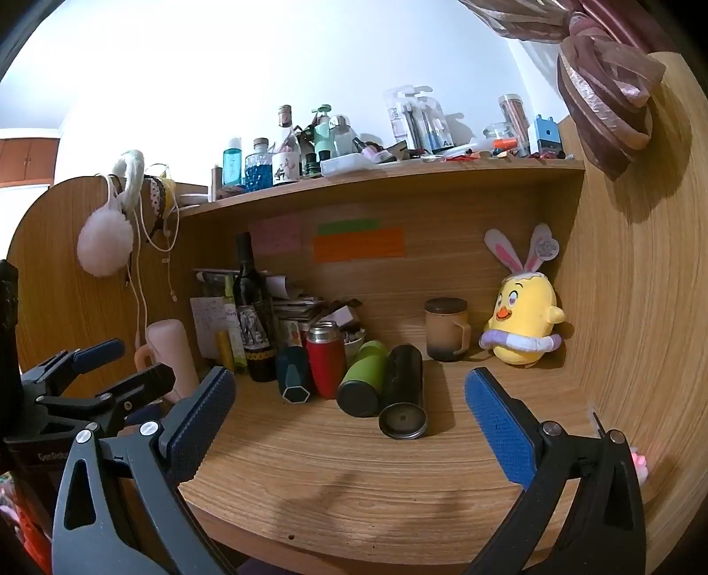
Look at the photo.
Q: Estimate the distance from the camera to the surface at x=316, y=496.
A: 238 millimetres.
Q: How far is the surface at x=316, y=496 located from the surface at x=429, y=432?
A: 176 millimetres.
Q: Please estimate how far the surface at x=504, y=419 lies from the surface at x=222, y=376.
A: 107 millimetres.
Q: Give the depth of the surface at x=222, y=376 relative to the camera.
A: 99 millimetres.
